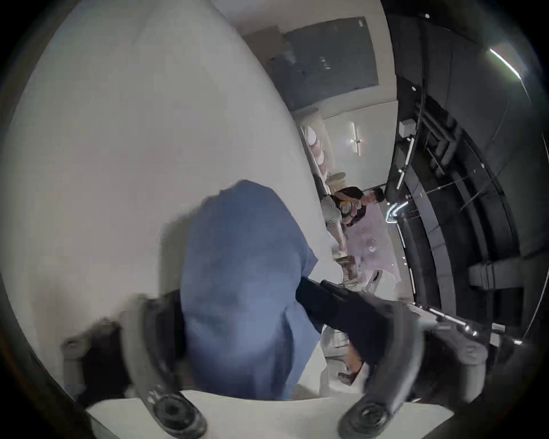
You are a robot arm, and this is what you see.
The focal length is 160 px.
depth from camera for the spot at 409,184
Its depth is about 3.485 m.
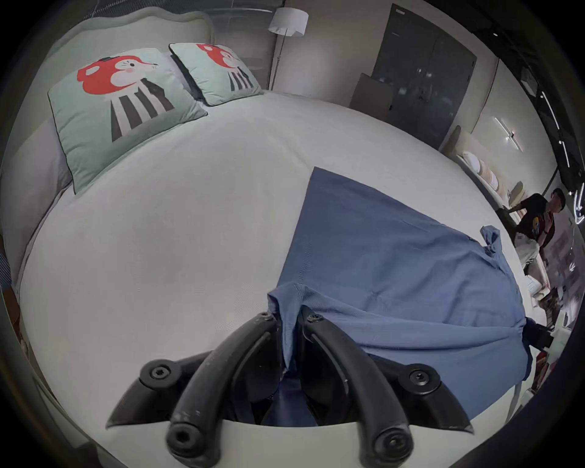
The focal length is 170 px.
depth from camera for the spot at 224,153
Its depth is about 0.258 m.
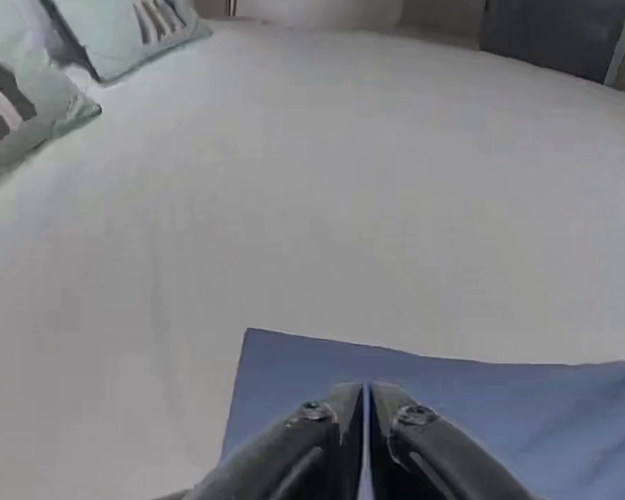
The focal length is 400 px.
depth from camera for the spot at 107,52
Its depth is about 0.649 m.
